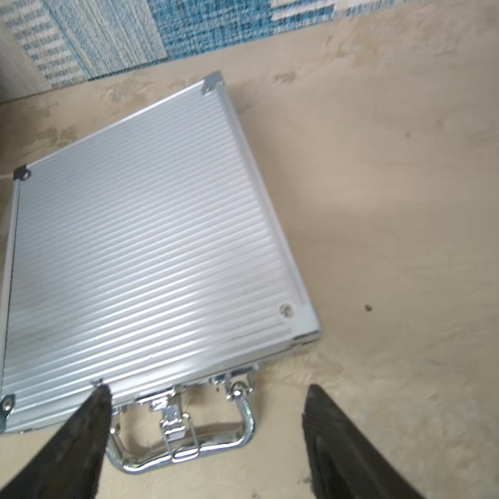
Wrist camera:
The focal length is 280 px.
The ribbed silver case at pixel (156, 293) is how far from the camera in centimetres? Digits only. 17.9
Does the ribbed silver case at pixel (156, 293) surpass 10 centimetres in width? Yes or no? Yes
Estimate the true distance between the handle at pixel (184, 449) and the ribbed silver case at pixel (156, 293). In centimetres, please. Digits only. 10.4
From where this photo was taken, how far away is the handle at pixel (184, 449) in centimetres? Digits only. 19.1
